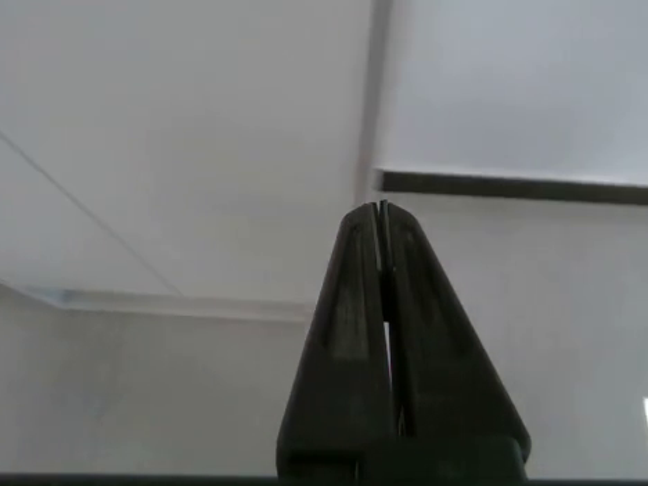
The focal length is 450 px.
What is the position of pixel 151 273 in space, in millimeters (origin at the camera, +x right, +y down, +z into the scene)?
(-273, 47, 730)

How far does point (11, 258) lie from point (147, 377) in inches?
13.87

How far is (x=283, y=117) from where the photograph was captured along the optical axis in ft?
1.14

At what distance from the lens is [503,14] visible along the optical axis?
2.040 feet

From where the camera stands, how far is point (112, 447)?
86.9cm

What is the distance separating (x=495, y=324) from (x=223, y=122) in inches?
29.81

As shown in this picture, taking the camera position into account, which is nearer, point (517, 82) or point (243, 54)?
point (243, 54)

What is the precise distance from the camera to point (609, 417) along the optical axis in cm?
84.0

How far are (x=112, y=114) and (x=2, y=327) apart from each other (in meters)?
0.84

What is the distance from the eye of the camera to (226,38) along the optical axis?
279 mm

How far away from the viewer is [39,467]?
0.83 meters

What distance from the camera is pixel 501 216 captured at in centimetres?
100.4

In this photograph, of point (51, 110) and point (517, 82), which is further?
point (517, 82)

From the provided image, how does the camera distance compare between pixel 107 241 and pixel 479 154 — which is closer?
pixel 107 241

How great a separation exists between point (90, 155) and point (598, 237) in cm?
99.6

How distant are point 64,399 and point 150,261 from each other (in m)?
0.44

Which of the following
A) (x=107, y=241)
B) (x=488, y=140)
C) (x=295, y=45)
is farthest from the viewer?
(x=488, y=140)

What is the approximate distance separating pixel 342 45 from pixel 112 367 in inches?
33.98

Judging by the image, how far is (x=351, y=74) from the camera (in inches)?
11.94

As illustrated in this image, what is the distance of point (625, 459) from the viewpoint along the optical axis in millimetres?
814

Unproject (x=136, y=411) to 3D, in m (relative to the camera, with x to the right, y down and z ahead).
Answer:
(-0.363, 0.327, 0.892)

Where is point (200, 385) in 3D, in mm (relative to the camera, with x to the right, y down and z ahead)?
(-245, 282, 908)

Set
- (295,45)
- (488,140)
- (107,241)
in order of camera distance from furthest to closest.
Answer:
(488,140) > (107,241) > (295,45)
